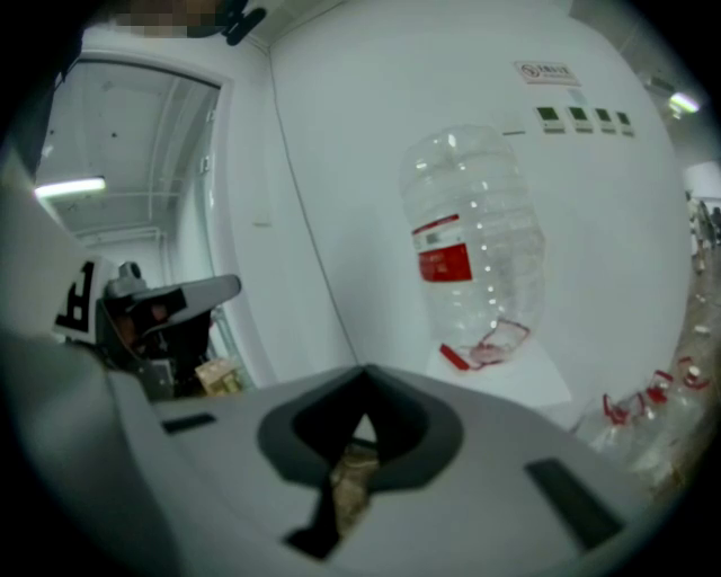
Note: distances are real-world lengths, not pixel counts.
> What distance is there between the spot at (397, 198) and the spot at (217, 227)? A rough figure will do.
0.67 m
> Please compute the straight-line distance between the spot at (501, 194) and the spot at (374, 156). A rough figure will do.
0.43 m
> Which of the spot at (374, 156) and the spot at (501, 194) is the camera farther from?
The spot at (374, 156)
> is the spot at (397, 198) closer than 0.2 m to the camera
No
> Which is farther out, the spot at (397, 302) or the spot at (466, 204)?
The spot at (397, 302)
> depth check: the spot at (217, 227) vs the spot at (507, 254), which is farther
The spot at (217, 227)
